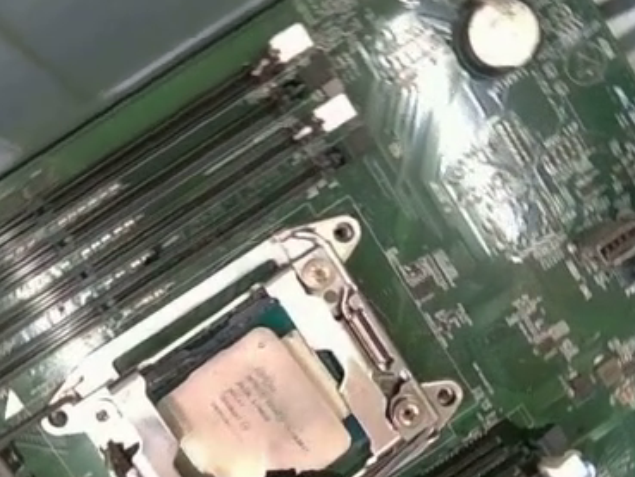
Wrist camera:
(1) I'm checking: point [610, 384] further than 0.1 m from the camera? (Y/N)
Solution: Y
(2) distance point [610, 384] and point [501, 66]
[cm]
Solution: 10 cm
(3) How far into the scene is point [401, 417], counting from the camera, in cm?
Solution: 19 cm
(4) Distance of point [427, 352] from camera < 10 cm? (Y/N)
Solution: N
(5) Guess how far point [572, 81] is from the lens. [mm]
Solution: 202 mm
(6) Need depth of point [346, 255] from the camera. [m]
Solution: 0.19 m
